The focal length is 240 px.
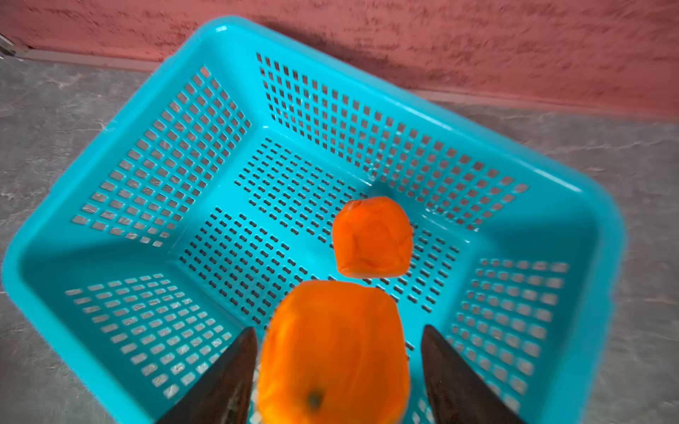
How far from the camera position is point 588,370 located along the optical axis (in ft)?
0.403

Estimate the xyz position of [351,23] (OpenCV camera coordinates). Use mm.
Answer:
(17, -185, 254)

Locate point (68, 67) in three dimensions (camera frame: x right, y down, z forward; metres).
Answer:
(-0.431, -0.212, 0.383)

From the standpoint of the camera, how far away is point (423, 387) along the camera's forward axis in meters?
0.210

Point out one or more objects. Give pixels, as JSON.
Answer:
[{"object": "lumpy orange fruit", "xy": [334, 353]}, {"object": "teal perforated plastic basket", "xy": [48, 264]}]

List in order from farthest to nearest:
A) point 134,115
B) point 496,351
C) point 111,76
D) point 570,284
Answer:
1. point 111,76
2. point 134,115
3. point 496,351
4. point 570,284

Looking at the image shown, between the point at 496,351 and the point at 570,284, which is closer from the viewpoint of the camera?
the point at 570,284

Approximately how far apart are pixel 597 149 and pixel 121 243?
505 millimetres

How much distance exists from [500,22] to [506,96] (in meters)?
0.098

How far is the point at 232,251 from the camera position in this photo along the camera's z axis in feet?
0.888

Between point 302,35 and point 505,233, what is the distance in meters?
0.289

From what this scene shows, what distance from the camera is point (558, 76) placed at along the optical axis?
263 millimetres

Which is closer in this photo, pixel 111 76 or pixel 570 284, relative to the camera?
pixel 570 284

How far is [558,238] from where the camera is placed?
6.37 inches

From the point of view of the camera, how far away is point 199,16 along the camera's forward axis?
28.0 cm

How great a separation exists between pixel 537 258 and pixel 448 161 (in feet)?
0.295

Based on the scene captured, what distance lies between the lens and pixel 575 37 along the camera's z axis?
0.740ft

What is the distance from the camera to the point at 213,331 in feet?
0.709
